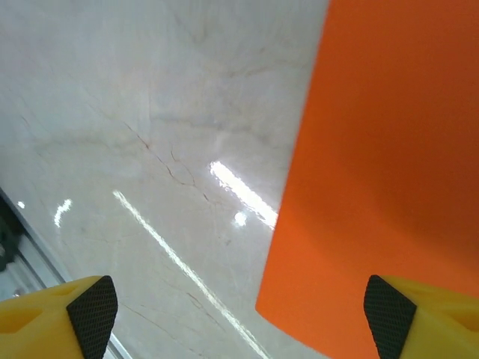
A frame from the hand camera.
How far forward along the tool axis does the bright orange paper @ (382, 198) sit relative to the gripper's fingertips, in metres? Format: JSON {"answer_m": 0.040}
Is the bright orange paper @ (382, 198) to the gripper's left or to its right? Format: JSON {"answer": "right"}
